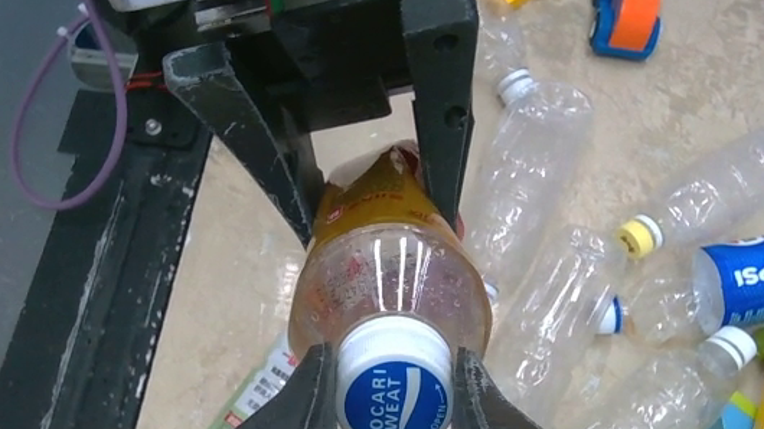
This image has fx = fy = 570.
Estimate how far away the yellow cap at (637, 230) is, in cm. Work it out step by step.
Physical size ≈ 3.0 cm
Edges: (629, 218), (651, 250)
Size in pixels = √((651 - 629)² + (250 - 218)²) = 39 px
Depth = focal length × physical size / size in pixels = 570 × 3.0 / 39 = 43.8 cm
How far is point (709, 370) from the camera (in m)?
0.405
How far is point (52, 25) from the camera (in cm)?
53.1
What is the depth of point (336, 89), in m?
0.215
